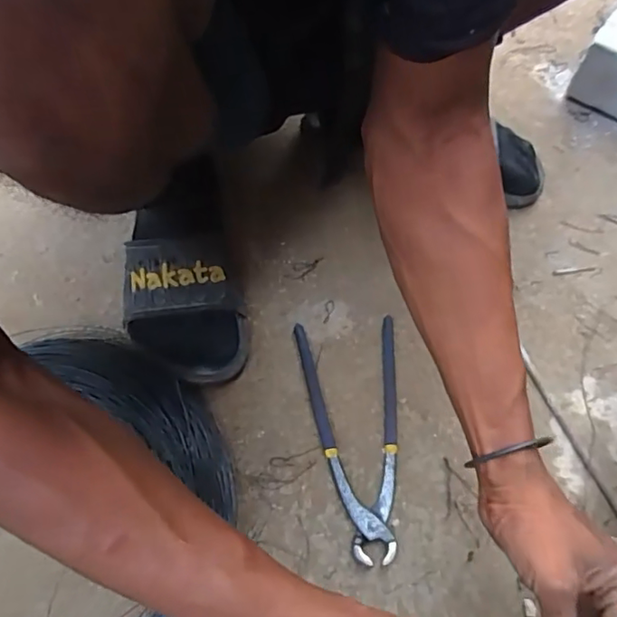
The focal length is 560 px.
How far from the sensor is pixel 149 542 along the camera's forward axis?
0.923ft

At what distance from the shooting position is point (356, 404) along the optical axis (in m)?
0.503

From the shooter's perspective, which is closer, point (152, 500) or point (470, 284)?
point (152, 500)

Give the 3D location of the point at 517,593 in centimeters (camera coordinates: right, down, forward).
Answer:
(16.2, 22.2, 43.3)

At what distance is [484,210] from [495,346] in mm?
85

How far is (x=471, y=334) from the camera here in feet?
1.149

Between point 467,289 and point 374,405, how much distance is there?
189 mm

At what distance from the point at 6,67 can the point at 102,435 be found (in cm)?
19.6

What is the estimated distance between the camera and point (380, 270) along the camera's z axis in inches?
22.38

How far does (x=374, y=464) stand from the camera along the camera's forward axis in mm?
476

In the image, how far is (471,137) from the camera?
33.1 cm

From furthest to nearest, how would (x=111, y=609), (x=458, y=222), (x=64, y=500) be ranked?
(x=111, y=609), (x=458, y=222), (x=64, y=500)

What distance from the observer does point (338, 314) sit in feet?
1.782

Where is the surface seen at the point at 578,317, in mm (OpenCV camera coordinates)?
(262, 8, 541)

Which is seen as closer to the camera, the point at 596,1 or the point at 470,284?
the point at 470,284

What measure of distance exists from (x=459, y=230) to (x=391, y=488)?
0.232m

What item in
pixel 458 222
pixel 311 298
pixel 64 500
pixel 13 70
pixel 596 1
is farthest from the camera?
pixel 596 1

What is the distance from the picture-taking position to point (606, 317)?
0.540 metres

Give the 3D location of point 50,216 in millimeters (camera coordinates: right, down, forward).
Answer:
(-274, -97, 591)

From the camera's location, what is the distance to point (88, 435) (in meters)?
0.292

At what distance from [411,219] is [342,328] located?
20.4 cm

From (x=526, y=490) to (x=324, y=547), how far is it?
17.9cm

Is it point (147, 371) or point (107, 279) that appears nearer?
point (147, 371)
